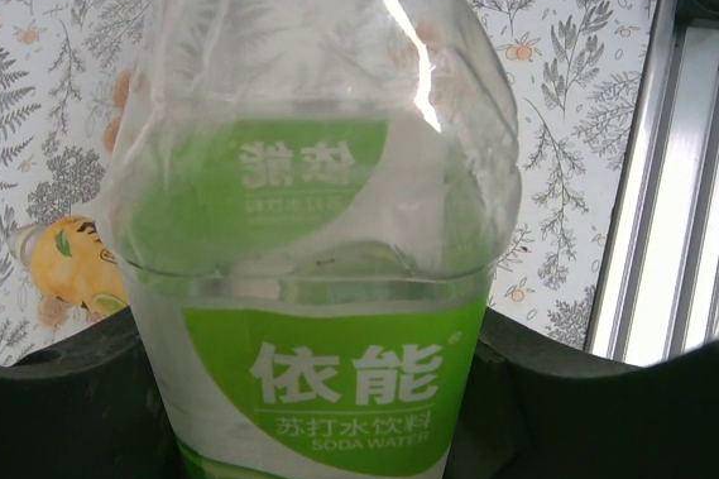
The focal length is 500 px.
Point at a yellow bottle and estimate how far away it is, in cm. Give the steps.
Pixel: (66, 258)
Opposite edges: (46, 226), (94, 311)
Apparent size = √((94 − 46)² + (311 − 226)²) = 98 px
Actual size ≈ 6.8 cm
Depth = focal length × actual size / apparent size = 500 × 6.8 / 98 = 34.7 cm
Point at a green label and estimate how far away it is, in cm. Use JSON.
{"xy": [360, 392], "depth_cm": 7.1}
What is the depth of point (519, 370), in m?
0.065
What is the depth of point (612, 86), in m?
0.334
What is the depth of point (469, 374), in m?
0.080
